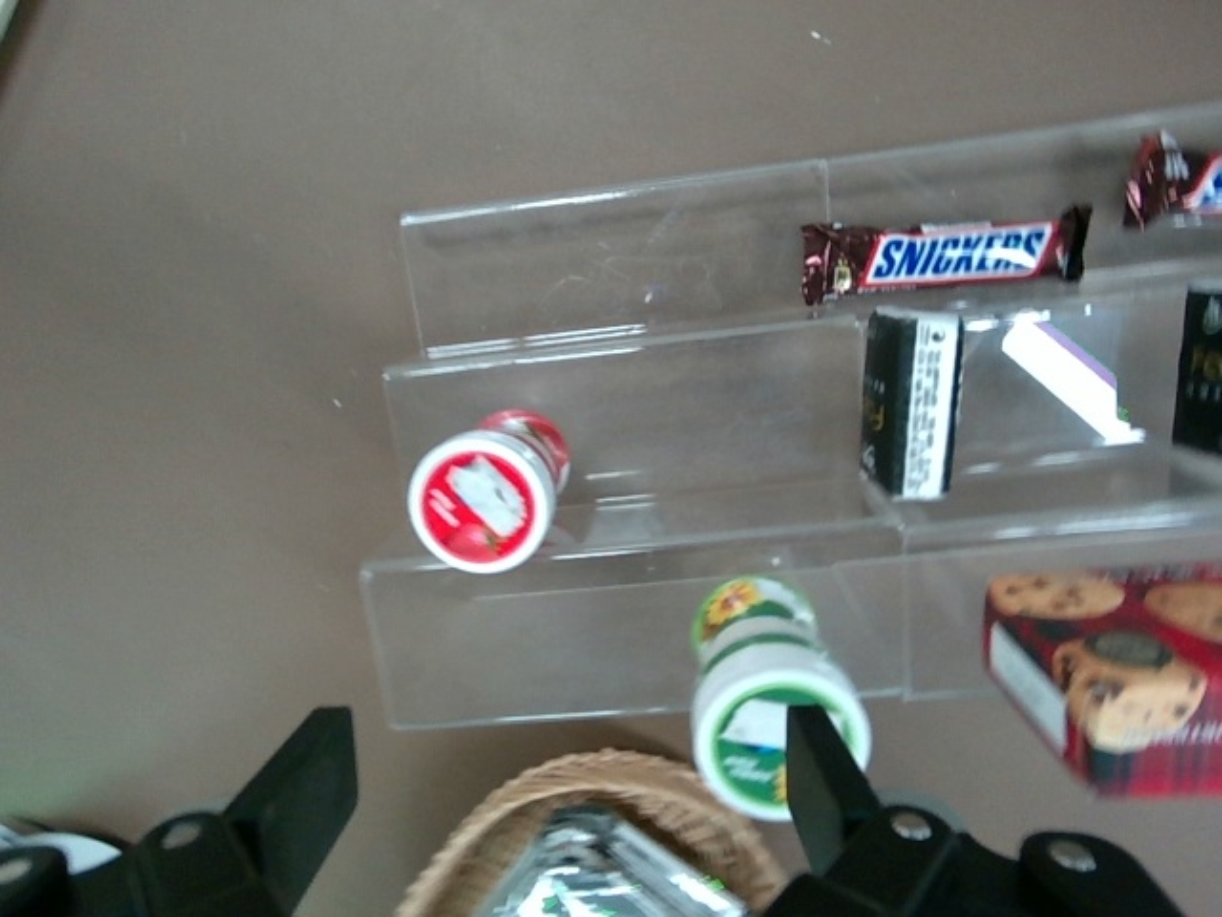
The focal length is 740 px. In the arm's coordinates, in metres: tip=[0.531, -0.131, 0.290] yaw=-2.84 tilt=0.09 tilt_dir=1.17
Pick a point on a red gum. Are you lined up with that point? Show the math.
Red gum: at (487, 497)
Spot straight below the gripper: (634, 451)
Offset right in the image ≈ -0.050 m
Offset up in the image ≈ 0.014 m (measured parallel to the ground, though from here the point appears below the landing spot)
Image right, in the arm's axes = (cos(yaw), sin(yaw)) = (cos(-2.84), sin(-2.84)) = (-0.955, -0.297)
Image up, in the arm's axes = (-sin(yaw), cos(yaw)) = (0.297, -0.955)
Move = offset right × image right + offset up × image up = -0.050 × (-0.955, -0.297) + 0.014 × (0.297, -0.955) = (0.052, 0.001) m
New position = tip + move = (0.531, -0.131) + (0.052, 0.001) = (0.583, -0.130) m
Distance to move = √(0.052² + 0.001²) = 0.052 m
Lined up (within 0.02 m)? 0.052 ≥ 0.02, so no
